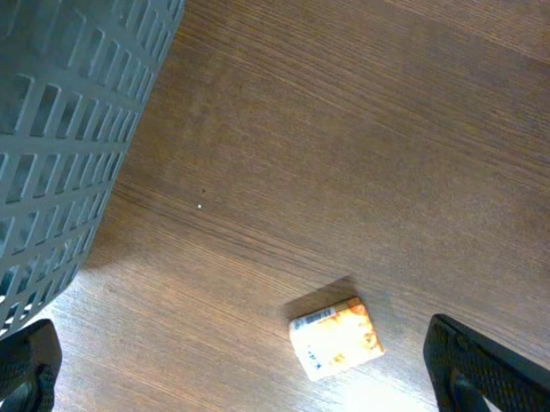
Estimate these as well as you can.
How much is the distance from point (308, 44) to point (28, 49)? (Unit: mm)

I get 265 millimetres.

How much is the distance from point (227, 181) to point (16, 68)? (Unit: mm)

I get 235 millimetres.

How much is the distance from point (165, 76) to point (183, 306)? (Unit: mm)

I get 232 millimetres.

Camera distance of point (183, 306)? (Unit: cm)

37.8 centimetres or so.

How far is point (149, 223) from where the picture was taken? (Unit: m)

About 0.370 metres from the camera.

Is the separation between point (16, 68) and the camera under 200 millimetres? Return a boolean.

True

